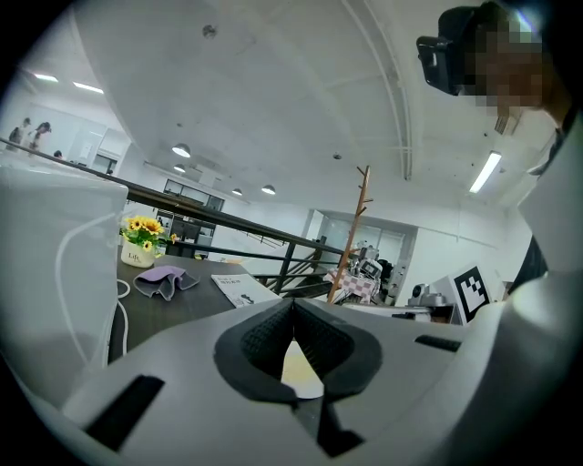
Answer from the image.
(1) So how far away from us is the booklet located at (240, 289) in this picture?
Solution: Close to 48.5 cm.
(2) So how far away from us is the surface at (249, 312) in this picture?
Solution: Close to 7.8 cm.
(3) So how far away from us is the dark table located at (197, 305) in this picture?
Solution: Close to 31.7 cm.
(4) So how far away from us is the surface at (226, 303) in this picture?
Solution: Close to 38.4 cm.
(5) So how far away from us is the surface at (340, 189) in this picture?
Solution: Close to 403.9 cm.
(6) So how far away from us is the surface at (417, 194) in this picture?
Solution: Close to 275.8 cm.
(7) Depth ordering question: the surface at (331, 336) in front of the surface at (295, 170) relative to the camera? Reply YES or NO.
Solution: YES
